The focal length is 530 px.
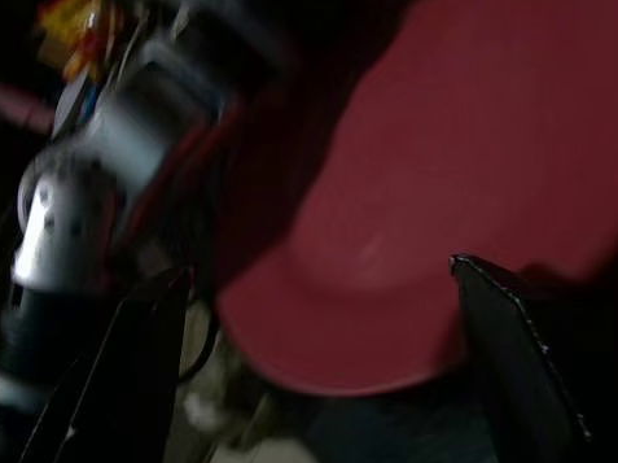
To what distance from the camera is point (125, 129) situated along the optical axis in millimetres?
217

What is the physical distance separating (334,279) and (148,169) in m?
0.093

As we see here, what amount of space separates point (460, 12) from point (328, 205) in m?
0.089

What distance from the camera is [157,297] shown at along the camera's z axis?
9.0cm

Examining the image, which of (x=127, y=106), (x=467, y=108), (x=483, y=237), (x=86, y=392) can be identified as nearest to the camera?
(x=86, y=392)

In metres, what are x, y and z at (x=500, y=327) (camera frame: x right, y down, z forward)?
(0.031, 0.015, 0.087)

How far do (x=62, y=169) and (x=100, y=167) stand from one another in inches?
0.62

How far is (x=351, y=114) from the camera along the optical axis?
22.3 centimetres

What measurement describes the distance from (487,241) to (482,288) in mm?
44

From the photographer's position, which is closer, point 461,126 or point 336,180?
point 461,126

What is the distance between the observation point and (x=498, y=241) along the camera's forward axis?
0.134m

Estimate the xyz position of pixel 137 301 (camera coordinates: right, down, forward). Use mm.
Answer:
(-29, 12, 87)

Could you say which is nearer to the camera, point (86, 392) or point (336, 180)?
point (86, 392)

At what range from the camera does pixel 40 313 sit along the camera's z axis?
0.226 metres

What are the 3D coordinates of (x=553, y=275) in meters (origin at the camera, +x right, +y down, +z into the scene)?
(0.051, 0.009, 0.113)

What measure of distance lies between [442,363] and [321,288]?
74 mm

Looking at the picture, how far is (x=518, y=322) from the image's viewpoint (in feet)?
0.267

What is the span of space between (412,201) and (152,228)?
12.6cm

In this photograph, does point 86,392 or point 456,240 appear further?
point 456,240

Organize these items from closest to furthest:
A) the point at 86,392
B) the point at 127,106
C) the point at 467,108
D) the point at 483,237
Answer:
the point at 86,392 → the point at 483,237 → the point at 467,108 → the point at 127,106

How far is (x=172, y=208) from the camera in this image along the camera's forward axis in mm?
240

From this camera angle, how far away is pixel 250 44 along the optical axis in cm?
21.9

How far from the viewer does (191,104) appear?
0.218 metres
